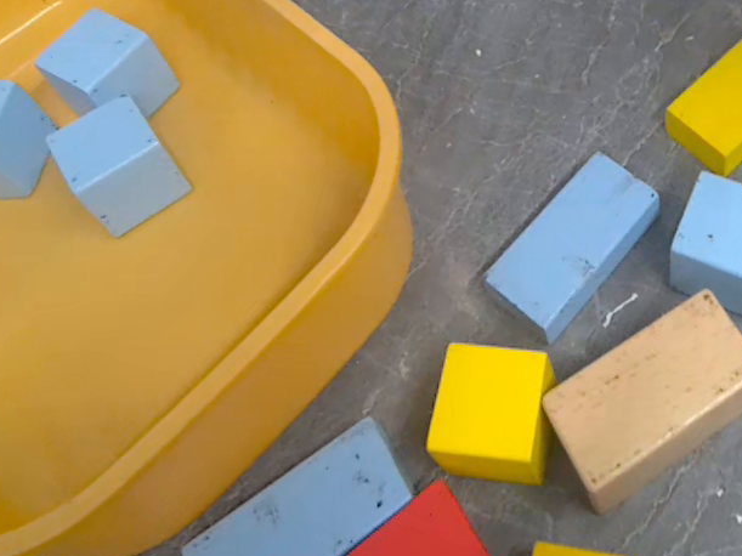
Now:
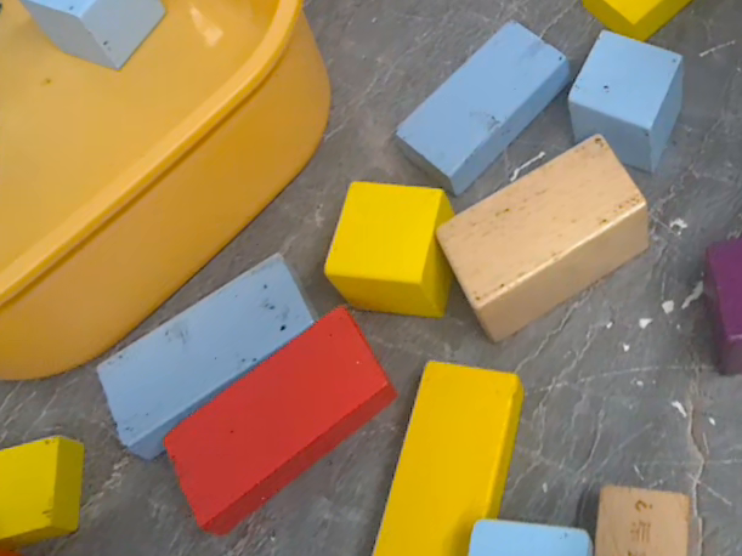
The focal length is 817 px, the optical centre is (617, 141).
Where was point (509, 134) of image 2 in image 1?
[601, 276]
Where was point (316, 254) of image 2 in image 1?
[407, 414]
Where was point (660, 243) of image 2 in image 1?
out of view
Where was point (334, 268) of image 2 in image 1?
[437, 444]
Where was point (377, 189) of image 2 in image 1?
[477, 352]
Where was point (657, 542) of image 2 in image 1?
out of view
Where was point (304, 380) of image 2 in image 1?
out of view
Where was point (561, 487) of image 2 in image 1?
out of view
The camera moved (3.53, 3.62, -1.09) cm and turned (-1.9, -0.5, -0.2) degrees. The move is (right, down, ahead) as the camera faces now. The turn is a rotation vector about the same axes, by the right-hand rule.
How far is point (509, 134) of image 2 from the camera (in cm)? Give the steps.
In image 1: (601, 276)
Lens distortion: small, but non-square pixels can throw off triangulation
Depth by eye: about 28.9 cm
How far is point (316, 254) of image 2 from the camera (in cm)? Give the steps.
In image 1: (407, 414)
Lens distortion: small, but non-square pixels can throw off triangulation
Depth by eye: about 27.8 cm
